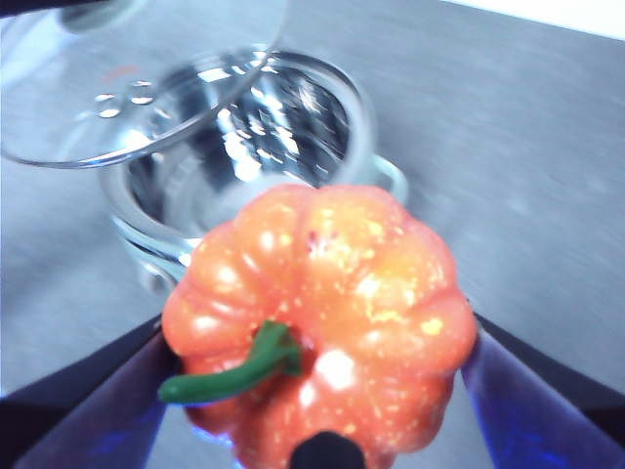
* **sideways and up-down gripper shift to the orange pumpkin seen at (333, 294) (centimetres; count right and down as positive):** [+0.3, -2.9]
